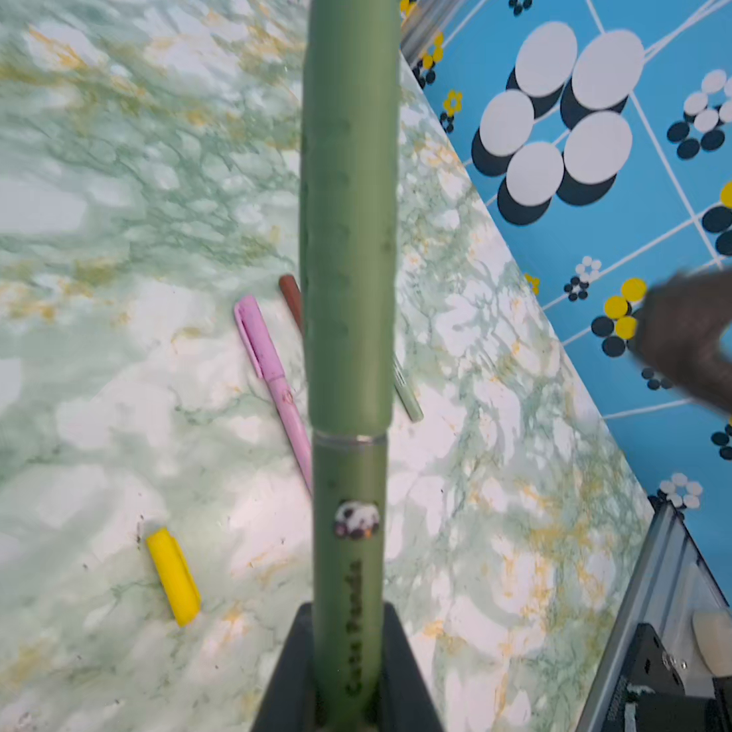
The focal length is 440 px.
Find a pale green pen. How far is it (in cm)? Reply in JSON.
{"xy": [353, 31], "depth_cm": 5.5}
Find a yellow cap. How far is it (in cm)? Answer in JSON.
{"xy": [163, 545], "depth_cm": 21.2}
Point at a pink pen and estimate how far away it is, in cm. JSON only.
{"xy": [247, 313], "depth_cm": 29.2}
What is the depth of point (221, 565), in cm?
23.3
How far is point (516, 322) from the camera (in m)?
0.534
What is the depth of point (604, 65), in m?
0.545
